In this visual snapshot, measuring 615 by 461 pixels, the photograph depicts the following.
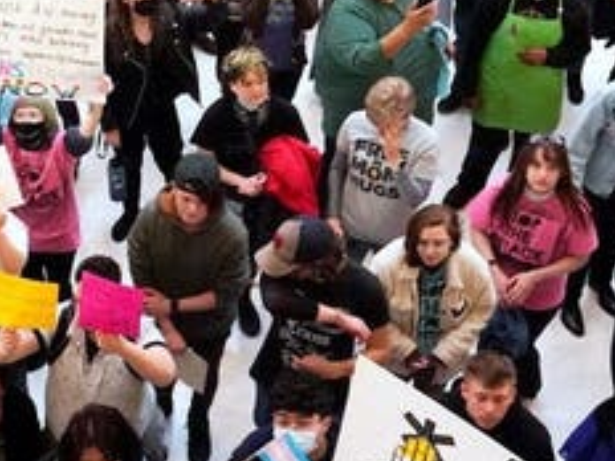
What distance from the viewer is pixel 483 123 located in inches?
284

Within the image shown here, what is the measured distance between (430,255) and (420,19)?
1706mm

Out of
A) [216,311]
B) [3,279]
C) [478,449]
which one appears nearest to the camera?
[478,449]

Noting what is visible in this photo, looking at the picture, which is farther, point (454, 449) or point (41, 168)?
point (41, 168)

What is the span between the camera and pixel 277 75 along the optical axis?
25.4 ft

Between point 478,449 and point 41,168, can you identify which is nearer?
point 478,449

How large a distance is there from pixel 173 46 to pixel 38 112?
1.15m

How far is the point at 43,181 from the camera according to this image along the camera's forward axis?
6091mm

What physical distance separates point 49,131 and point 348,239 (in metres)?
1.45

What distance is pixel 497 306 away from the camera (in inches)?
235

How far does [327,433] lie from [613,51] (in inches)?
231

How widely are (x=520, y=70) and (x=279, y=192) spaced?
4.82 ft

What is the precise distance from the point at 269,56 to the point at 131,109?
0.90 meters

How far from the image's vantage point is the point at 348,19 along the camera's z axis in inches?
274

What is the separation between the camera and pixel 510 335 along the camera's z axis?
610cm

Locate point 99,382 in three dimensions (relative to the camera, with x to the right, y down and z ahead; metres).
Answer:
(-0.75, 0.55, 5.02)

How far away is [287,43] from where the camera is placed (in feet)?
24.8

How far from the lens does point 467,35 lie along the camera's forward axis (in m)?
7.25

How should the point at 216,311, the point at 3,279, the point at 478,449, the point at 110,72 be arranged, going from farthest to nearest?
1. the point at 110,72
2. the point at 216,311
3. the point at 3,279
4. the point at 478,449

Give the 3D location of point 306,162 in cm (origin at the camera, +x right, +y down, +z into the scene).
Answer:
(-1, -31, 648)

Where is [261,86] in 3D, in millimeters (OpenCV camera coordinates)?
(-210, -650, 6312)

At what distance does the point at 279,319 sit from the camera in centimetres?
547
